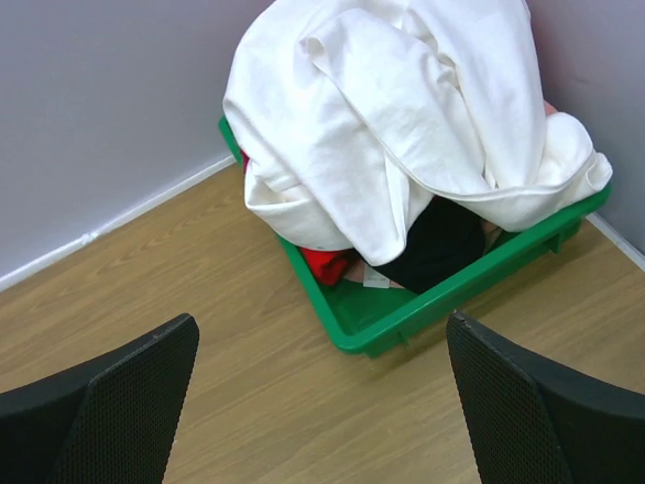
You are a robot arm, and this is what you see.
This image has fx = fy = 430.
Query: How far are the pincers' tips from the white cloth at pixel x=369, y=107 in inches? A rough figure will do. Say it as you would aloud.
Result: nine inches
